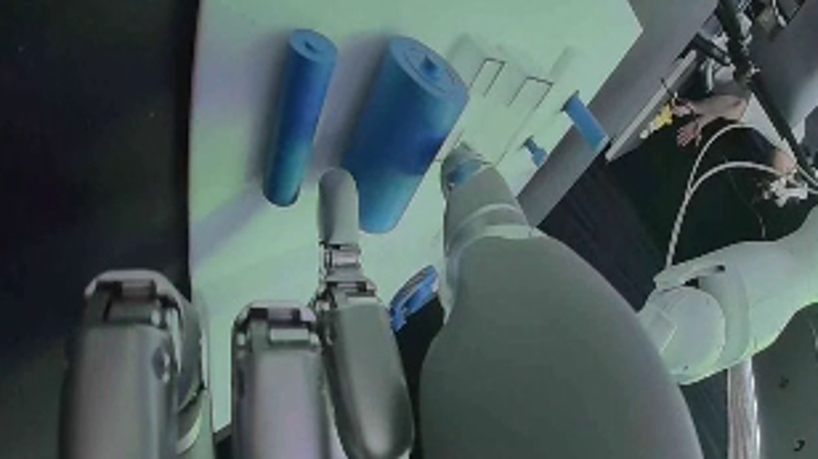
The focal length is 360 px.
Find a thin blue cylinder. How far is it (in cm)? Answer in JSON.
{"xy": [296, 118], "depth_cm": 9.4}
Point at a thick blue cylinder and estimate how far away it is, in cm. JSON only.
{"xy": [402, 131], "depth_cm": 11.4}
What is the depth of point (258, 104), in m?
0.098
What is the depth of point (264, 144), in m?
0.112
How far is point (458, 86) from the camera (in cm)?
11.5
